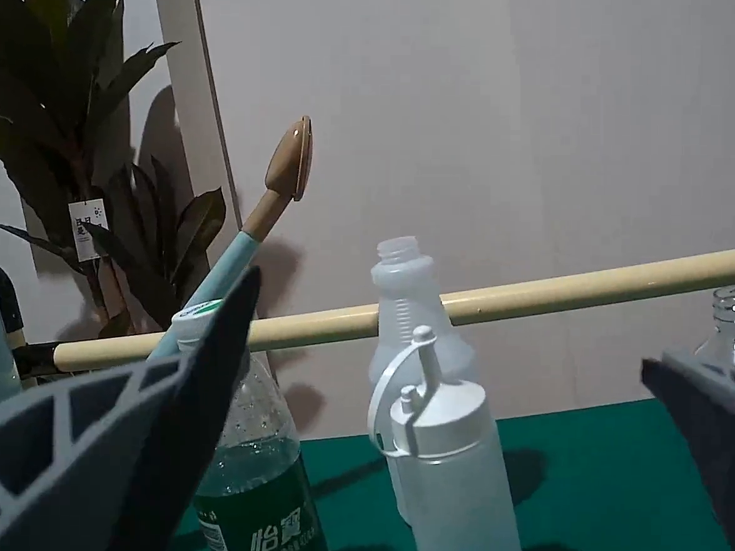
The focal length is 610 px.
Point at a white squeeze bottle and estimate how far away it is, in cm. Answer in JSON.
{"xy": [440, 433], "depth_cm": 27.1}
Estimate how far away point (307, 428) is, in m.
1.624
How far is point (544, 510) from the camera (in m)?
0.384
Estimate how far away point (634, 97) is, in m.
1.281
